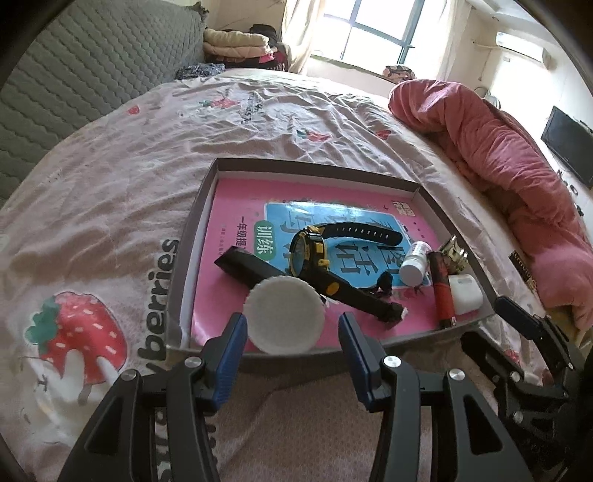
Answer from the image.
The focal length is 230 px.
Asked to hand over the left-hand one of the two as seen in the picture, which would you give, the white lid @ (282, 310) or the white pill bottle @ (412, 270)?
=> the white lid
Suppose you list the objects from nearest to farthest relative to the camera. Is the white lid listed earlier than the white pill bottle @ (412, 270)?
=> yes
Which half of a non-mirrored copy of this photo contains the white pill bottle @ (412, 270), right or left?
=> right
